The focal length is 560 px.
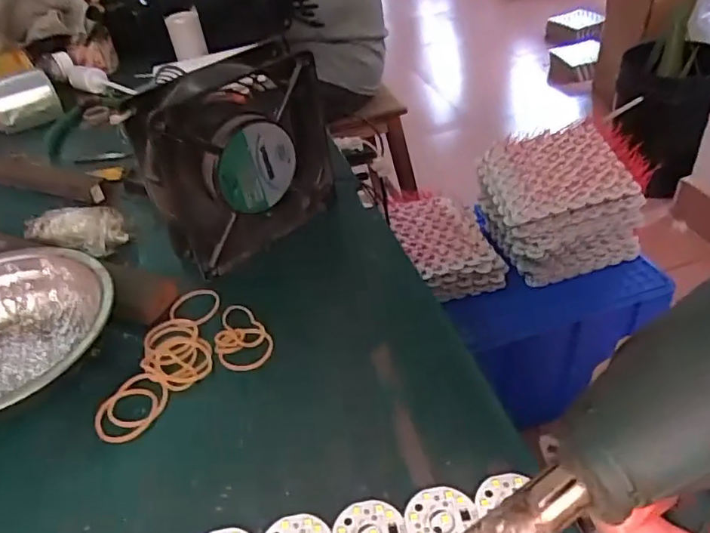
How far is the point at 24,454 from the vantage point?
286mm

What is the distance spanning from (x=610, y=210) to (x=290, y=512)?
869 millimetres

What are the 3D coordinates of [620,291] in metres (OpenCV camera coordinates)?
(0.475, 0.044, 1.007)

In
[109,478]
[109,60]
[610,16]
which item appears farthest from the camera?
[610,16]

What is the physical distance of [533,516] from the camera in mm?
137

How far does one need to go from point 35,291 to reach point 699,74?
1.700 metres

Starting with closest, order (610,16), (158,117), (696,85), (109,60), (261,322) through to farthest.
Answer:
(158,117), (261,322), (109,60), (696,85), (610,16)

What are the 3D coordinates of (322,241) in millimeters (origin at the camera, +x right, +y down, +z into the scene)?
(-23, -17, 396)

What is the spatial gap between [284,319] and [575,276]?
0.839 m

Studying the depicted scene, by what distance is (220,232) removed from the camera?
370 mm

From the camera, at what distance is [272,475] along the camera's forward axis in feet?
0.864

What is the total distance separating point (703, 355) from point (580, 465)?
0.046m

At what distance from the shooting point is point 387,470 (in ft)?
0.847

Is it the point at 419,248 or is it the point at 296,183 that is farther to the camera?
the point at 419,248

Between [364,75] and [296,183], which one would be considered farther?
[364,75]

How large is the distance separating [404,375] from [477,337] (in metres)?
0.684

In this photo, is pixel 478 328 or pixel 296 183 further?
pixel 478 328

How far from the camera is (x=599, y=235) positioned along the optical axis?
39.92 inches

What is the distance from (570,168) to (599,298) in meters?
0.240

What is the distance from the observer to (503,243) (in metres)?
1.089

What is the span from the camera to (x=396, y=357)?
1.003 ft

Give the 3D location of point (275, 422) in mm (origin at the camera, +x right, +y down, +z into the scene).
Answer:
(-41, 80, 288)

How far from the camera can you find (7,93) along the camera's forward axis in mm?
600
